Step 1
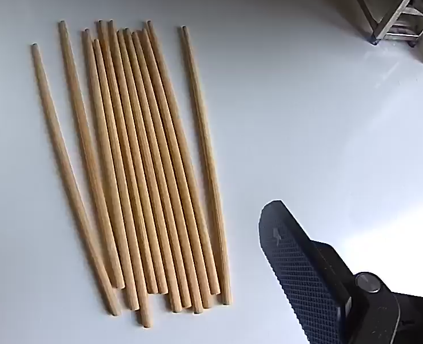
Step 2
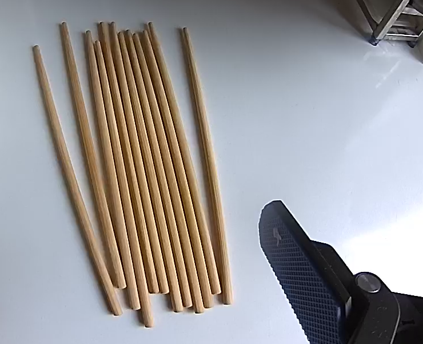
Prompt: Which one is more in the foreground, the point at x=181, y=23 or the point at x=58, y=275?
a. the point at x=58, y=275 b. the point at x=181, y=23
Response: a

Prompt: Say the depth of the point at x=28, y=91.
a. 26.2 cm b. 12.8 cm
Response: a

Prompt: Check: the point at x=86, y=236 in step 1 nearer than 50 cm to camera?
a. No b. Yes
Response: b

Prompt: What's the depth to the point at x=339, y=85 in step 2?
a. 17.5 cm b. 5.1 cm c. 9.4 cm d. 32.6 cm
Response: d

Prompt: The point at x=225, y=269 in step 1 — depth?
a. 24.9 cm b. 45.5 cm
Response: a

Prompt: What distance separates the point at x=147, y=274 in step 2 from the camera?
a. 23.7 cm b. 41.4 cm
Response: a

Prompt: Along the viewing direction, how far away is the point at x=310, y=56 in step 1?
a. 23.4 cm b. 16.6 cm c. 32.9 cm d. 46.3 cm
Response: c

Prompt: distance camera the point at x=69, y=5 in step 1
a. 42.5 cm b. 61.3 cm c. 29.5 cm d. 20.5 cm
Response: c

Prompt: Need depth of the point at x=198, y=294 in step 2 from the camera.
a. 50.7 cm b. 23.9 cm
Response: b

